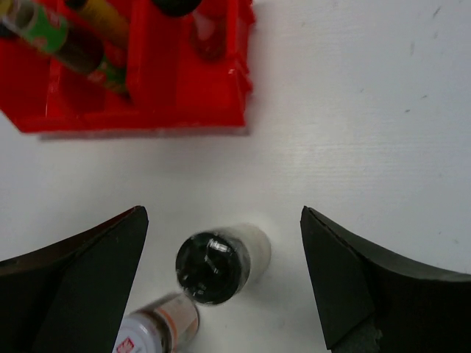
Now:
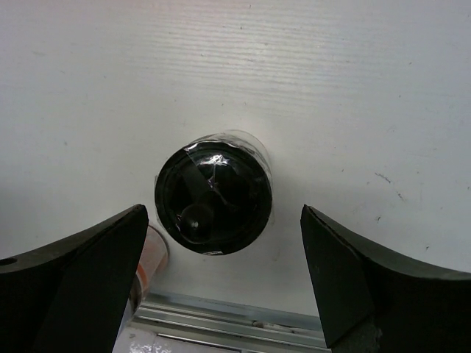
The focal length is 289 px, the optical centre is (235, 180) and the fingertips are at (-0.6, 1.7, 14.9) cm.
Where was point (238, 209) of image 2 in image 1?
[221, 274]
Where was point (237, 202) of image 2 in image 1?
[221, 270]
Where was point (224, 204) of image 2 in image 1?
[214, 271]
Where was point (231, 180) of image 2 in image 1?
[219, 256]
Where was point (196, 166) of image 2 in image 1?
[198, 247]
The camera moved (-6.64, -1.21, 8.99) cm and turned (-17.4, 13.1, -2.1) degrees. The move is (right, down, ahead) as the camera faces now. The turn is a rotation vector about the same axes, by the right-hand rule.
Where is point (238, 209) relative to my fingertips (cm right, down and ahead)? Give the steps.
Match in image 1: (221, 274)
Lens distortion: small
Without the rotation = (221, 274) rotated by (17.4, -13.1, 2.1) degrees = (153, 183)
Shift in x = 153 - 238 = -85 px
Pixels from centre = 153 - 235 = -82 px
Depth = (focal length * move right - pixels from centre * move ahead) / shift = (289 * (-6.64) - (-82) * 8.99) / (-85) = (-1918.96 - (-737.18)) / (-85) = -1181.78 / (-85) = 13.9 cm
Right of the camera = (x - centre x) * depth / focal length = (238 - 235) * 13.9 / 289 = 0.1 cm
Down from the camera = (y - centre y) * depth / focal length = (209 - 180) * 13.9 / 289 = 1.4 cm
From the fingertips = (right, down, depth) - fingertips = (0.1, 1.4, 13.9) - (-0.6, 1.7, 14.9) = (0.7, -0.3, -1.0) cm
Between the fingers? yes
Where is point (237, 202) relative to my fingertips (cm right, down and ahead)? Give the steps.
Match in image 1: (221, 270)
Lens distortion: small
Without the rotation = (221, 270) rotated by (17.4, -13.1, 2.1) degrees = (153, 179)
Shift in x = 153 - 237 = -84 px
Pixels from centre = 153 - 235 = -82 px
Depth = (focal length * move right - pixels from centre * move ahead) / shift = (289 * (-6.64) - (-82) * 8.99) / (-84) = (-1918.96 - (-737.18)) / (-84) = -1181.78 / (-84) = 14.1 cm
Right of the camera = (x - centre x) * depth / focal length = (237 - 235) * 14.1 / 289 = 0.1 cm
Down from the camera = (y - centre y) * depth / focal length = (202 - 180) * 14.1 / 289 = 1.1 cm
From the fingertips = (right, down, depth) - fingertips = (0.1, 1.1, 14.1) - (-0.6, 1.7, 14.9) = (0.7, -0.6, -0.8) cm
Between the fingers? maybe
